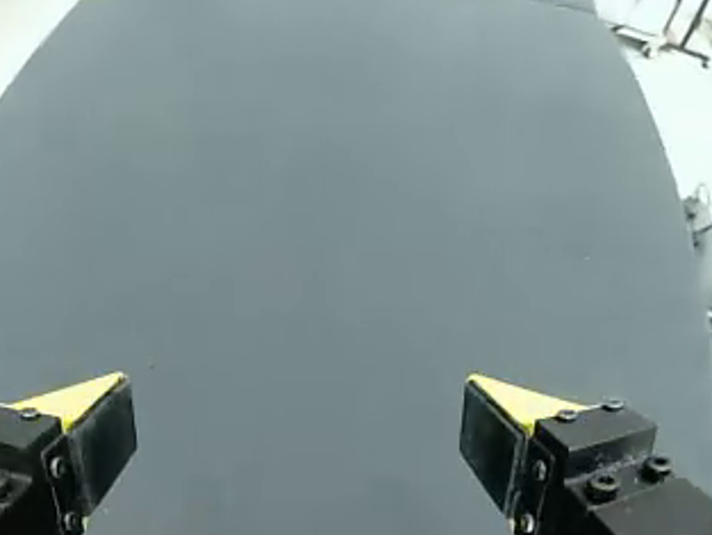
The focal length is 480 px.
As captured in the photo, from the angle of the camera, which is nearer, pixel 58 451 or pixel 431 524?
pixel 58 451

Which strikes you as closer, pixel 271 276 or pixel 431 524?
pixel 431 524

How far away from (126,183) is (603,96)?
0.467 metres

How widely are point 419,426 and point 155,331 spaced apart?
7.00 inches

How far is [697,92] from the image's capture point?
5.482ft

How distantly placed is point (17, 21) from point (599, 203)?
103.17 inches

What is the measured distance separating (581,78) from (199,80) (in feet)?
1.287

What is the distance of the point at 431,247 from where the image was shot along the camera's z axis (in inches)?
13.29

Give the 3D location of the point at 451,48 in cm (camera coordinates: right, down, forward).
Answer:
(10.2, -21.8, 44.9)

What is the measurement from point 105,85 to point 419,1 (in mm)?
360

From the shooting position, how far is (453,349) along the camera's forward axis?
0.304m

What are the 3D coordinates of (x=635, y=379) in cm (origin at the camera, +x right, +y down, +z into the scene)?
(20.1, 8.3, 29.7)

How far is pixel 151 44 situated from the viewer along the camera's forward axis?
433mm

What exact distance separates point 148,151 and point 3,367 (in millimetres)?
211

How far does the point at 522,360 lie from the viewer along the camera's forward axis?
0.302 metres

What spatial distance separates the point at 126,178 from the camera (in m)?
0.350

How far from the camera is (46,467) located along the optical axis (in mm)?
62

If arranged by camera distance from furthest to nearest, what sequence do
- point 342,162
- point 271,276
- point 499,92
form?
point 499,92 → point 342,162 → point 271,276

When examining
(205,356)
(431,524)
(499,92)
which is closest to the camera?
(431,524)

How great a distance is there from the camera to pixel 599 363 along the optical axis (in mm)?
302

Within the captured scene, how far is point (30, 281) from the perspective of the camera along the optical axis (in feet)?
0.987

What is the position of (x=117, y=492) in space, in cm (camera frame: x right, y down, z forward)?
(-13.8, 14.1, 24.2)

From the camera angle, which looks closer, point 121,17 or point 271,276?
point 271,276
